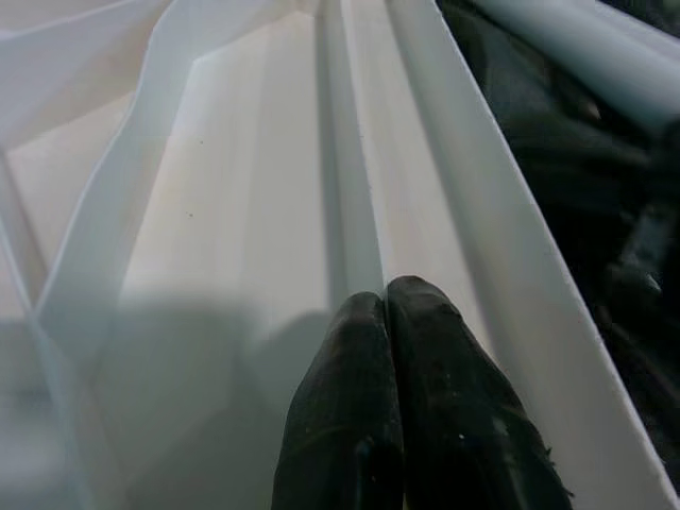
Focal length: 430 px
Depth reading at the surface at (208, 184) (mm)? Format: JSON
Answer:
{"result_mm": 155}
Please identify which of the surface at (327, 304) and the surface at (400, 287) is nearest the camera. Format: JSON
Answer:
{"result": "surface at (400, 287)"}
Could you estimate how far the surface at (215, 174) is from the camera (mm)? Format: JSON
Answer:
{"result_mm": 157}
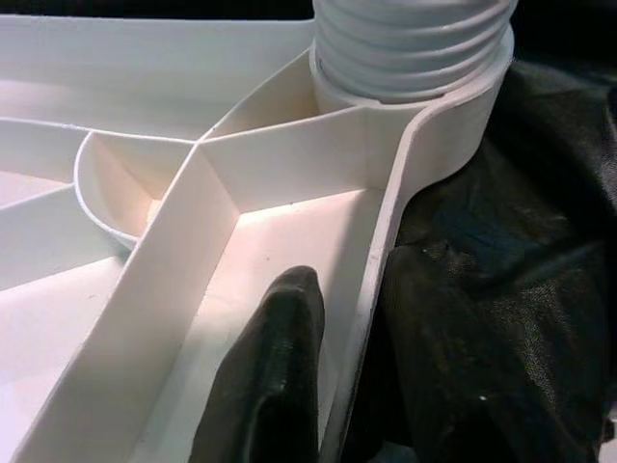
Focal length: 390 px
Depth reading at the surface at (361, 346) (mm)? Format: JSON
Answer:
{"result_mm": 74}
Please identify which of the surface at (267, 129) and the surface at (79, 352) is nearest the camera. Format: JSON
Answer:
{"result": "surface at (79, 352)"}
Could you estimate how far the surface at (334, 390) is from the camera (mm)? Format: JSON
Answer:
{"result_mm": 93}
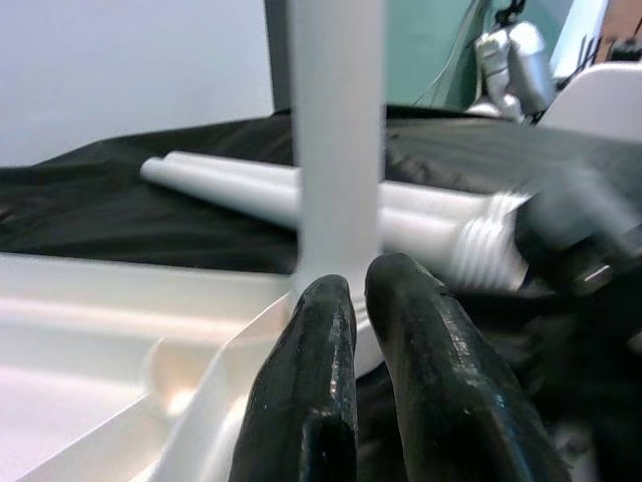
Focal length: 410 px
Depth reading at the surface at (419, 374) (mm)? Format: JSON
Answer:
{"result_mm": 62}
Please identify which of the surface at (317, 291) and the surface at (474, 348) is nearest the camera. Format: JSON
Answer:
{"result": "surface at (474, 348)"}
Could you estimate how far the surface at (454, 332) is from the camera (mm)? Format: JSON
Answer:
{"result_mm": 66}
